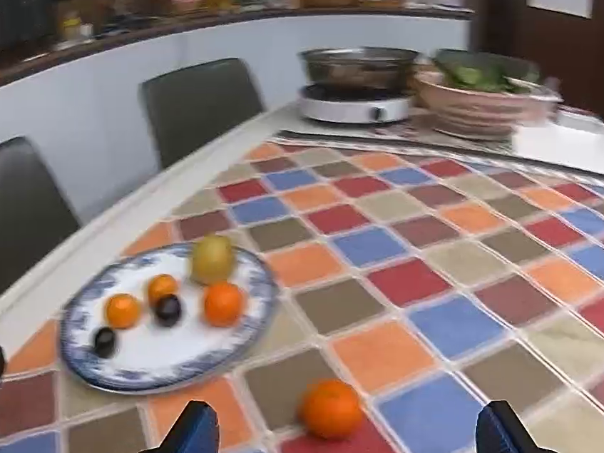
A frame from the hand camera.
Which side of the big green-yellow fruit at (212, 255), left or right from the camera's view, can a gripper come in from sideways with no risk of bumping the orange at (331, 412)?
Left.

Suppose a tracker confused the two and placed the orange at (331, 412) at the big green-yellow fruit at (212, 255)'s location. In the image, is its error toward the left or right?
Left.

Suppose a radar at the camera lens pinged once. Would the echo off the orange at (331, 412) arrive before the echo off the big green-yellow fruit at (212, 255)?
Yes.

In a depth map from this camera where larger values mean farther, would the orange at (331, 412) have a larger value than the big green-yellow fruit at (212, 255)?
No.

